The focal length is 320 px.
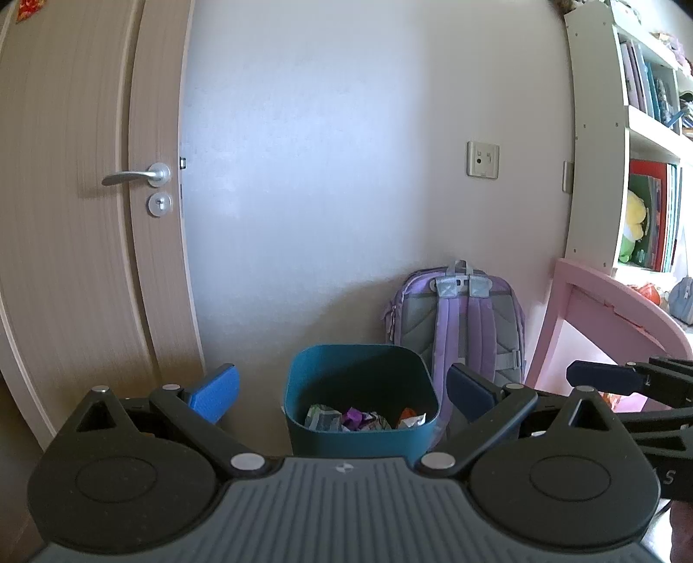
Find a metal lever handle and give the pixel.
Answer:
(134, 176)

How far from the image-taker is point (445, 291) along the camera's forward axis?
2.211 ft

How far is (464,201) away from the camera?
689mm

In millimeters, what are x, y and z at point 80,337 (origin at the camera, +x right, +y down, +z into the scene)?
(-654, 126, 601)

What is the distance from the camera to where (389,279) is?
75.2 centimetres

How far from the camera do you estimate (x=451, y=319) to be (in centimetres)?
65.5

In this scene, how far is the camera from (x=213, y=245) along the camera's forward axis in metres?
0.71

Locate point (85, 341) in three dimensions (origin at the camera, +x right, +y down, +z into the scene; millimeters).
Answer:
(-640, 136, 608)

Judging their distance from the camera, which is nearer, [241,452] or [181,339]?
[241,452]

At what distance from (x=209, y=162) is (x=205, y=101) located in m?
0.15

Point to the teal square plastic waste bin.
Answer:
[362, 416]

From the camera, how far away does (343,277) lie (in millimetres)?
749

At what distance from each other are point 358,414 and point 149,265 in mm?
515

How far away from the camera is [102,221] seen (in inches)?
21.35

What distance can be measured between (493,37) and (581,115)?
11.61 inches

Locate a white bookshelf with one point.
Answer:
(607,130)

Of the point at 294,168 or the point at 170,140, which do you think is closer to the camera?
the point at 170,140

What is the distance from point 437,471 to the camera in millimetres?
56

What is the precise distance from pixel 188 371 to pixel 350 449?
1.651 feet

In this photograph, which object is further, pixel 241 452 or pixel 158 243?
pixel 158 243
